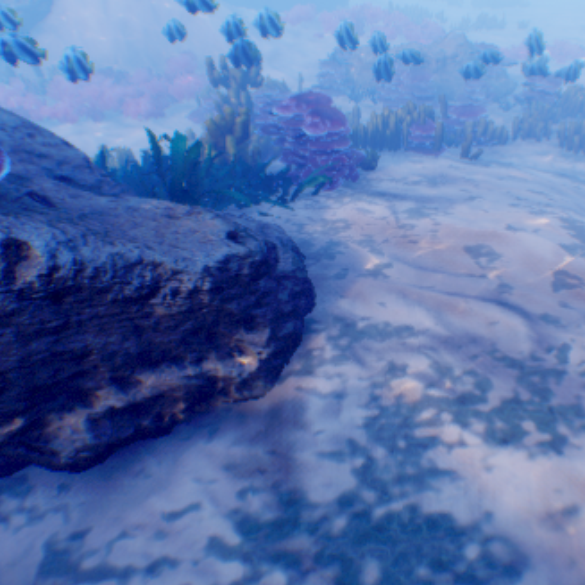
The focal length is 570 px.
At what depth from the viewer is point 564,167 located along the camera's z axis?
11843 mm

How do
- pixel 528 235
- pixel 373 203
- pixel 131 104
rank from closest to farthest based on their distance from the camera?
pixel 528 235
pixel 373 203
pixel 131 104

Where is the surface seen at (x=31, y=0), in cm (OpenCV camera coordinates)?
(-805, -928, 1928)

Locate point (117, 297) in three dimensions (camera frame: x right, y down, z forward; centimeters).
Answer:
(-104, 2, 374)

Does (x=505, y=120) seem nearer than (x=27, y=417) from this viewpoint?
No

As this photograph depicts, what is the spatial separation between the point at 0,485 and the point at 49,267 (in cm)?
168

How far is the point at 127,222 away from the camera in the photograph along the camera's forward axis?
4.42 metres

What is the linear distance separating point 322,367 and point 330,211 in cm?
322

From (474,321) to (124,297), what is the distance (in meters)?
2.77

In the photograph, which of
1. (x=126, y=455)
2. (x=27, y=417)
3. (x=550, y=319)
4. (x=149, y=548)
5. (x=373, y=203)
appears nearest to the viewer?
(x=149, y=548)

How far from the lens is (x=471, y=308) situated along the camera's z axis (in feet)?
16.1

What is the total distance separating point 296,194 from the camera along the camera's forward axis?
759cm

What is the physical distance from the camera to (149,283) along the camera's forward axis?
3.83 meters

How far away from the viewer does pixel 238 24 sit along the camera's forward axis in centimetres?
973

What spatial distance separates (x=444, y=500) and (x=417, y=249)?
10.1 ft

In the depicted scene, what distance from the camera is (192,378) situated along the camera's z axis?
164 inches

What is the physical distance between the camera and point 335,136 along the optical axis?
28.5 feet

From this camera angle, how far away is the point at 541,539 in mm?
3084

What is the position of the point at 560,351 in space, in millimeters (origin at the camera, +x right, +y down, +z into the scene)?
(2161, 471, 4331)

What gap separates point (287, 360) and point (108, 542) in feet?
5.55

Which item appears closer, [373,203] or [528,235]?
[528,235]

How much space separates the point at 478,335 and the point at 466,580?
2084 millimetres

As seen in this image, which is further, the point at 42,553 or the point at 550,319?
the point at 550,319
